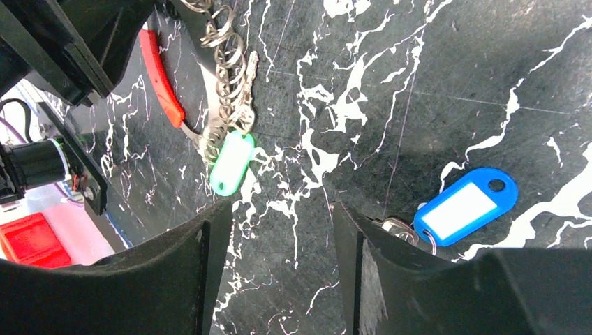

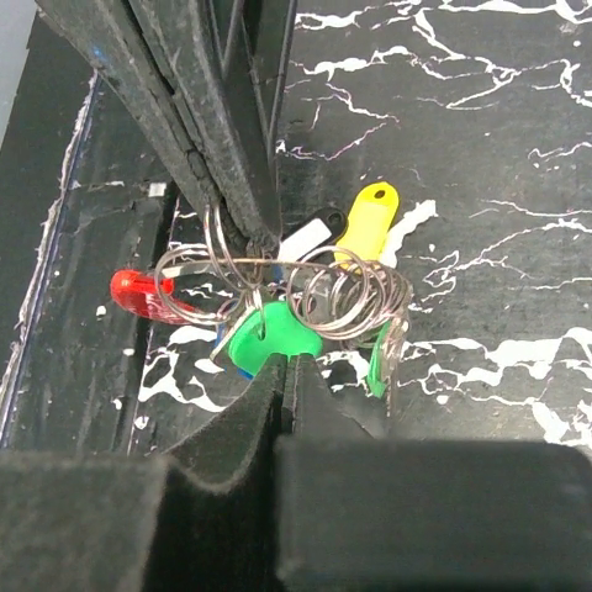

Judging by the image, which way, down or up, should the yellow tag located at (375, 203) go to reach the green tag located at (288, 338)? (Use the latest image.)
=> Down
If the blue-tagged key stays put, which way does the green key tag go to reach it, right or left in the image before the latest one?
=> Right
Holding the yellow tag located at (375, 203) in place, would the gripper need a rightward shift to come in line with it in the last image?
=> Yes
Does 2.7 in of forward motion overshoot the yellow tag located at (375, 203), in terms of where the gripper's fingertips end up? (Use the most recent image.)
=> No
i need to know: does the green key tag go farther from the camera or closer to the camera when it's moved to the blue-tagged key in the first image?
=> Closer
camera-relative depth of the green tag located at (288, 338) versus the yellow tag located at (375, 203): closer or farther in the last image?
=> Closer
